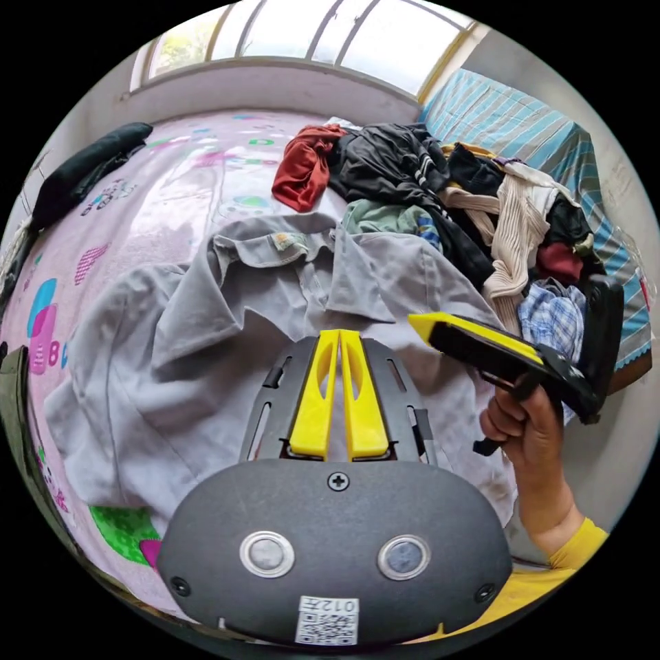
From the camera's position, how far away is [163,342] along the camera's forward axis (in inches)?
5.11

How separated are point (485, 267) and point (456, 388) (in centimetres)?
24.3

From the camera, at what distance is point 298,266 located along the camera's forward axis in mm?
256

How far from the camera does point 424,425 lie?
0.224 feet

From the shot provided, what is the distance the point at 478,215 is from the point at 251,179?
2.023 ft

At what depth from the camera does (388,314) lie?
0.835ft

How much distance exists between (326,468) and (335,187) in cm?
50.8

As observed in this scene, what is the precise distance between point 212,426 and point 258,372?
0.073 metres

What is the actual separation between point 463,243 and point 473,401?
0.296m

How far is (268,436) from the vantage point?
0.063m

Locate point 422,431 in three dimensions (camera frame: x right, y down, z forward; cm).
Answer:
(3.5, 3.7, 6.6)

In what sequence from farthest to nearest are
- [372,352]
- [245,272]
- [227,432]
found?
1. [245,272]
2. [227,432]
3. [372,352]

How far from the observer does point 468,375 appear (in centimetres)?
26.4

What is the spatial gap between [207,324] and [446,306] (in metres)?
0.321

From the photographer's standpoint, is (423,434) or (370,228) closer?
(423,434)

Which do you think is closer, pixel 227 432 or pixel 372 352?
pixel 372 352

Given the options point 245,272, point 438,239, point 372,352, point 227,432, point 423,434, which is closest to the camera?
point 423,434

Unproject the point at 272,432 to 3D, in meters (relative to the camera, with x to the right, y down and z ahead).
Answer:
(-0.023, 0.036, 0.065)

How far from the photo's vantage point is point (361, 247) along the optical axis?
289 millimetres

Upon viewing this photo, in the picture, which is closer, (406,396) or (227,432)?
(406,396)

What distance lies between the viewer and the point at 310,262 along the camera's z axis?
0.262 metres

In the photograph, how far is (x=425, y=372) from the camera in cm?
24.4

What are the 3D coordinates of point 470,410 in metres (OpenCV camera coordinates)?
(0.221, 0.120, 0.255)
